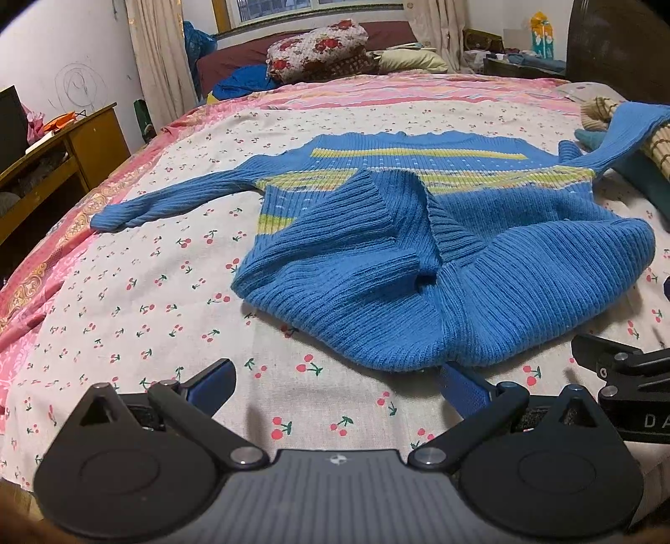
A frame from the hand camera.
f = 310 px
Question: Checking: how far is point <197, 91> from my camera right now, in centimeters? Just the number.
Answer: 184.3

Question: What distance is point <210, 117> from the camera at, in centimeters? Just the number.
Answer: 83.3

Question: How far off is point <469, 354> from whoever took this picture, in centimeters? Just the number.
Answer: 15.6

